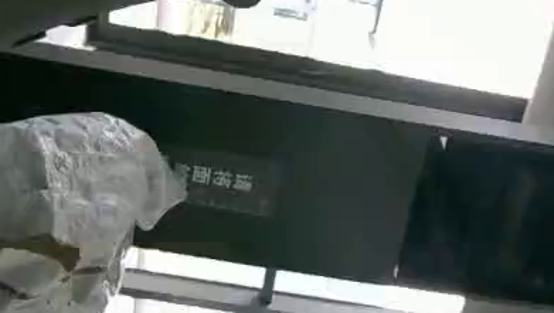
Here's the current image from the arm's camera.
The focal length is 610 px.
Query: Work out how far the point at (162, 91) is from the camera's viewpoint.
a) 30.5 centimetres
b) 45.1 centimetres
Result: b
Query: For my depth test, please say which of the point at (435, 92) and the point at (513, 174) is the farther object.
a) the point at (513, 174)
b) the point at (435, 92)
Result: b
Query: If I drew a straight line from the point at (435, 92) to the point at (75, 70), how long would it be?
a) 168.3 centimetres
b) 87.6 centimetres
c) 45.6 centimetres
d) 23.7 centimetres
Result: a
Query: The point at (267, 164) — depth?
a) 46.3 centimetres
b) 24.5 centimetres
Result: a
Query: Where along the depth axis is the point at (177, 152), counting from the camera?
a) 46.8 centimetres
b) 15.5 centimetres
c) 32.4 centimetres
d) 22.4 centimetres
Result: a
